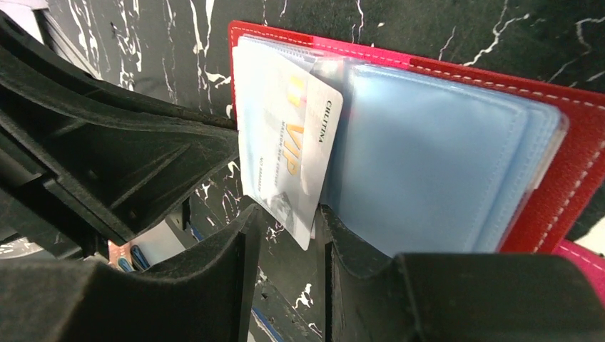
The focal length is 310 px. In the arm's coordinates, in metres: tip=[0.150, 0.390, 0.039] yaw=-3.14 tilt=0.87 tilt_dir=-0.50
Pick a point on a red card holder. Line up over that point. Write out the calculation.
Red card holder: at (557, 202)
Spot straight below the gripper: (300, 203)
Offset right in the image ≈ 0.091 m
Offset up in the image ≈ 0.038 m
Image right, in the arm's axes = (cos(yaw), sin(yaw)) = (cos(-3.14), sin(-3.14)) = (-1.000, -0.002)
Image up, in the arm's axes = (-sin(yaw), cos(yaw)) = (0.002, -1.000)
Move = offset right · image right + offset up · image up = 0.091 · (-1.000, -0.002) + 0.038 · (0.002, -1.000) = (-0.091, -0.038) m
Goal = tip + move = (0.150, 0.390) + (-0.091, -0.038) = (0.059, 0.352) m
Distance to move = √((-0.091)² + (-0.038)²) = 0.099 m
Lined up before moving (within 0.02 m)? 0.099 ≥ 0.02, so no
